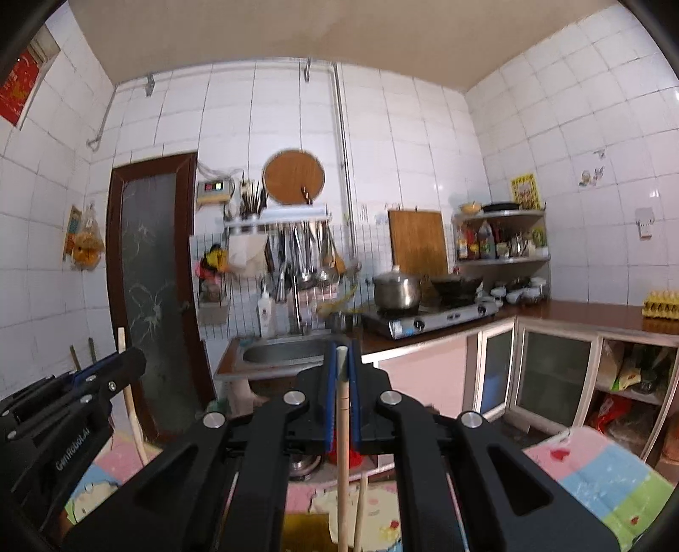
Q: Edge to edge, how wide is the pot at (397, 290)?
A: Just about 22.5 centimetres.
Q: I want to know how far the stove at (392, 325) is from the pale chopstick-like stick at (343, 403).
A: 102.4 centimetres
Q: Estimate depth: the stove.
A: It's about 110.2 centimetres away.
Q: Between the pale chopstick-like stick at (343, 403) and the pot at (397, 290), which is further from where the shot was taken?
A: Farther: the pot
